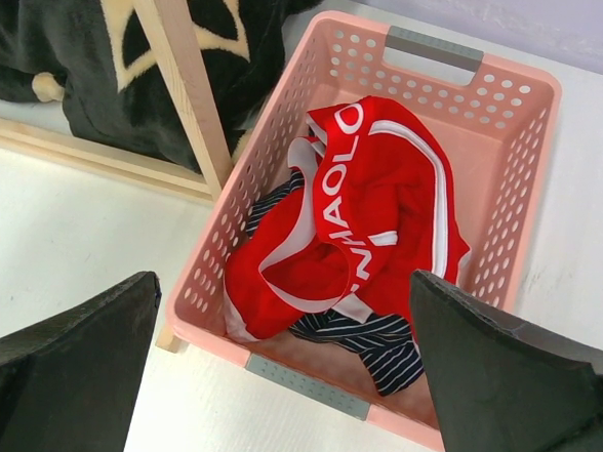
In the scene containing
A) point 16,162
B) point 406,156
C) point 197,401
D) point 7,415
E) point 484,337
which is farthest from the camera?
point 16,162

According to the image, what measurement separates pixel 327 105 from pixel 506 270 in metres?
0.232

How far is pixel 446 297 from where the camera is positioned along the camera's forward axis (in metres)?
0.118

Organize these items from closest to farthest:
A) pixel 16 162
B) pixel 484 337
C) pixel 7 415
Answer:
pixel 7 415 < pixel 484 337 < pixel 16 162

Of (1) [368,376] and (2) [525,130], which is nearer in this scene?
(1) [368,376]

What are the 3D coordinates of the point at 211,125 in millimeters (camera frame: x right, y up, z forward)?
(-57, 64, 281)

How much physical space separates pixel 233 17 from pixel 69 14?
113mm

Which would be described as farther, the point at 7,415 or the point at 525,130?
the point at 525,130

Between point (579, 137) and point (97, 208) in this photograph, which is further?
point (579, 137)

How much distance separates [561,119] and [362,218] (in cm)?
26.5

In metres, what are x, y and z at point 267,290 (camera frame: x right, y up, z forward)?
(-0.024, -0.044, 0.305)

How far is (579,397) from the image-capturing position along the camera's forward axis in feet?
0.212

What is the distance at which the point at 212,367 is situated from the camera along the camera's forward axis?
35.3 cm

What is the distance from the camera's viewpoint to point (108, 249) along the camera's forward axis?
1.275 ft

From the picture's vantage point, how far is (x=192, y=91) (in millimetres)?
242

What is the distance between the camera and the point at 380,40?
0.379 m

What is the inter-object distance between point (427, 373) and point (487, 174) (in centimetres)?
32.5

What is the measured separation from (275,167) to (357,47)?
12.8 centimetres

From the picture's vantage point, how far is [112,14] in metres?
0.287

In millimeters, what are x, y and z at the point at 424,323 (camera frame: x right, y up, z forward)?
(37, -29, 135)

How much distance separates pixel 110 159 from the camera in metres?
0.371

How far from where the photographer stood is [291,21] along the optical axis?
0.462 meters
